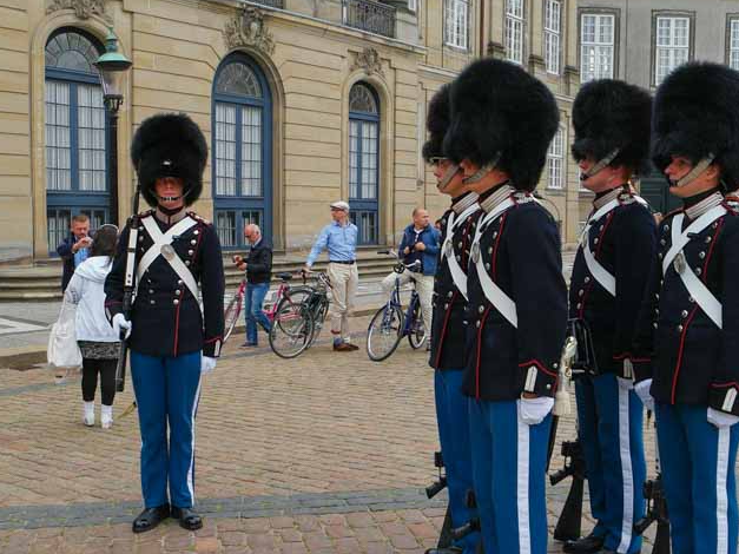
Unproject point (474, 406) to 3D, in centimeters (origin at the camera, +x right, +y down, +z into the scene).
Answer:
(44, 54, 400)

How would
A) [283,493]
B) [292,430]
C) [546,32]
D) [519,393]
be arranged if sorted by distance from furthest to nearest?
[546,32], [292,430], [283,493], [519,393]

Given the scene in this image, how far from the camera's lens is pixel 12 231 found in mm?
17783

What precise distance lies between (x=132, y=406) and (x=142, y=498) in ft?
9.08

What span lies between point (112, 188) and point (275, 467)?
25.6 feet

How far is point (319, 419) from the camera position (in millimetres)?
8258

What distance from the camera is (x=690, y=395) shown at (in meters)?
3.90

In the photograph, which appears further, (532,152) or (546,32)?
(546,32)

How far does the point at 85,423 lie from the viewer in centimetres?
798

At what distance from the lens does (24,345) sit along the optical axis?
1191 cm

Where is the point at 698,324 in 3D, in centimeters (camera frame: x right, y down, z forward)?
(135, 20, 391)

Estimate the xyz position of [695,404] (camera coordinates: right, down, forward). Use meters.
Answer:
(1.34, 0.52, 3.90)

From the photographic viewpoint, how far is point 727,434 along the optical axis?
12.7ft

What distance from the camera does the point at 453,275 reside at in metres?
4.55

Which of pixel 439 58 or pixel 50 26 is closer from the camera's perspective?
pixel 50 26

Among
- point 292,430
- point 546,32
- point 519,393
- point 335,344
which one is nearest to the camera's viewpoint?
point 519,393

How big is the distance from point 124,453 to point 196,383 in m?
1.81

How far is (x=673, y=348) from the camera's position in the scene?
3.97 m

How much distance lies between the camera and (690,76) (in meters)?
4.19

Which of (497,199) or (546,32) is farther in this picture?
(546,32)

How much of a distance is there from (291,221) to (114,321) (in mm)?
18566

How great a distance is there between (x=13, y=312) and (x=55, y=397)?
659 centimetres

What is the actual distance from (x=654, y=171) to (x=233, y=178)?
18674mm
